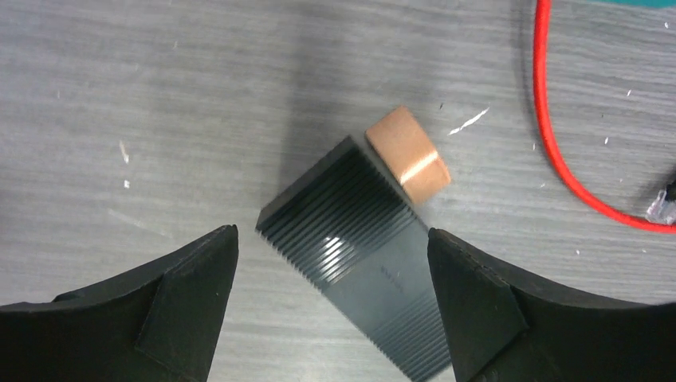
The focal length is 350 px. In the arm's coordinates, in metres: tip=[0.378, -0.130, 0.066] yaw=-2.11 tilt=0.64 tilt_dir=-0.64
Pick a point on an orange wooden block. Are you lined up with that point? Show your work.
Orange wooden block: pixel (400, 141)
Spot straight below the gripper: (329, 221)
Error right in the image ≈ 0.037 m
Error up in the image ≈ 0.037 m
Image right, in the arm's axes = (cos(yaw), sin(yaw)) = (cos(-2.11), sin(-2.11)) = (-0.513, -0.858)
Image up, in the arm's axes = (-sin(yaw), cos(yaw)) = (0.858, -0.513)
Move = error right × image right + error up × image up = 0.037 × (-0.513, -0.858) + 0.037 × (0.858, -0.513) = (0.013, -0.051) m
New position = tip + move = (0.378, -0.130) + (0.013, -0.051) = (0.391, -0.181) m
Length of the move = √(0.013² + (-0.051)²) = 0.053 m
Lined up (within 0.02 m)? 0.053 ≥ 0.02, so no
